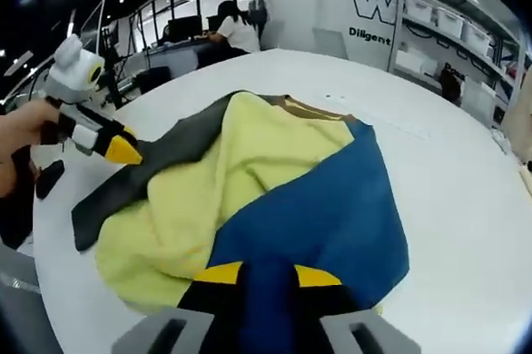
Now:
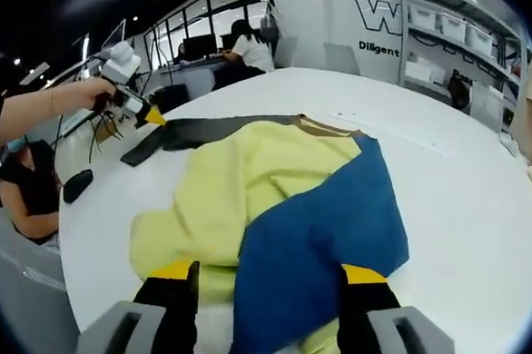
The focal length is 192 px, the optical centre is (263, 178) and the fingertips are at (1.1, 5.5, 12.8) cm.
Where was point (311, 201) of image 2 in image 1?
[295, 195]
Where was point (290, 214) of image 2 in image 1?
[270, 211]
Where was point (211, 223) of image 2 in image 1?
[181, 224]
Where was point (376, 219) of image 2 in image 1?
[370, 215]
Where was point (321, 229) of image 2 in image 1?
[306, 228]
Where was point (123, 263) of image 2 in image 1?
[91, 268]
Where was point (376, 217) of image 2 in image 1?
[370, 213]
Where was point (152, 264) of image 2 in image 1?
[118, 272]
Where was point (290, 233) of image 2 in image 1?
[269, 235]
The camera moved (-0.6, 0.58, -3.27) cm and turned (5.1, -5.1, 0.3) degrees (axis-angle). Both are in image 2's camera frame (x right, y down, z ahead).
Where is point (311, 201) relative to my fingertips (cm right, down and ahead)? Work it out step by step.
In image 1: (295, 195)
Lens distortion: small
Without the rotation = (295, 195) rotated by (-5.1, 5.1, -0.3) degrees = (314, 213)
Parallax in y = 213 − 201 = 12 px
Pixels from centre = 213 − 178 = 35 px
Depth = (focal length × move down − pixels from centre × move ahead) / parallax = (192 × 0.58 − 35 × (-3.27)) / 12 = (111.36 − (-114.45)) / 12 = 225.81 / 12 = 18.8 cm
Right of the camera ≈ 4.9 cm
Down from the camera ≈ 2.4 cm
From the fingertips = (right, down, depth) − fingertips = (4.9, 2.4, 18.8) − (1.1, 5.5, 12.8) = (3.8, -3.1, 6.0) cm
Between the fingers? no
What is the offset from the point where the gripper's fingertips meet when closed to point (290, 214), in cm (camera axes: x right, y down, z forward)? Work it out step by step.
In image 1: (270, 211)
Lens distortion: small
Without the rotation = (270, 211) rotated by (-5.1, 5.1, -0.3) degrees = (288, 229)
Parallax in y = 229 − 214 = 15 px
Pixels from centre = 229 − 178 = 51 px
Depth = (focal length × move down − pixels from centre × move ahead) / parallax = (192 × 0.58 − 51 × (-3.27)) / 15 = (111.36 − (-166.77)) / 15 = 278.13 / 15 = 18.5 cm
Right of the camera ≈ 2.7 cm
Down from the camera ≈ 3.6 cm
From the fingertips = (right, down, depth) − fingertips = (2.7, 3.6, 18.5) − (1.1, 5.5, 12.8) = (1.6, -1.9, 5.7) cm
Between the fingers? no
